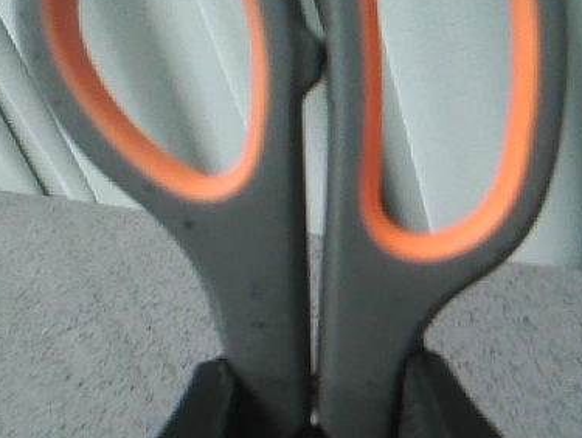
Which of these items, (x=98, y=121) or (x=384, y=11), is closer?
(x=98, y=121)

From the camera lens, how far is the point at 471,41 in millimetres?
376

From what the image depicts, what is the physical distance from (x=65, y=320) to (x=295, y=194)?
1.465ft

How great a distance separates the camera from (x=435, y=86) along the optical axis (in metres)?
0.399

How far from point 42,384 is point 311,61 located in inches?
16.30

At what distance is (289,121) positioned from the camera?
110 mm

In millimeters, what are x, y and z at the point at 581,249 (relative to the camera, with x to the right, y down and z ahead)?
(169, 18, 437)

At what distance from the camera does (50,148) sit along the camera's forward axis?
62.8 cm

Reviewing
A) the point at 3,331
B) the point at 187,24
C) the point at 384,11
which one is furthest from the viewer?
the point at 3,331

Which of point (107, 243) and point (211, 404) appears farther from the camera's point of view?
point (107, 243)

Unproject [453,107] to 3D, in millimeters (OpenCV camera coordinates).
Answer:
(87, -59, 402)

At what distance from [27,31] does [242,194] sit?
3.7cm

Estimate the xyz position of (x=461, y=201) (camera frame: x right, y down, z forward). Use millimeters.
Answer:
(100, -10, 442)

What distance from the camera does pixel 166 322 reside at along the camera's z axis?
49.2 centimetres

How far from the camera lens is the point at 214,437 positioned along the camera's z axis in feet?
0.292

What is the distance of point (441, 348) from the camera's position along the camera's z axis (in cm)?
40.8

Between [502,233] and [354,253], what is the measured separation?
0.026 m

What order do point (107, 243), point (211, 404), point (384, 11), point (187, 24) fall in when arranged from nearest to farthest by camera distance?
point (211, 404) → point (384, 11) → point (187, 24) → point (107, 243)

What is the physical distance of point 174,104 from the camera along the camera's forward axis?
548mm

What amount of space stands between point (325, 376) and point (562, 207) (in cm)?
34.9

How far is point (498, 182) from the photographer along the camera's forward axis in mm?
123

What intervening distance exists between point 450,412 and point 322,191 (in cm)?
35.0
